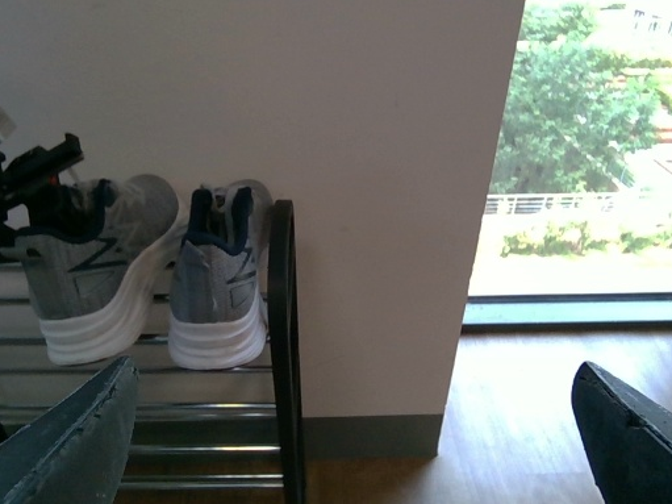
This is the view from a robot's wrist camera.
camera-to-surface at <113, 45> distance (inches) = 20.0
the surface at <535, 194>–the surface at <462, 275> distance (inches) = 22.1
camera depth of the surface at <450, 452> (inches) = 37.1
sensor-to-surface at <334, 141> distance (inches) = 22.7
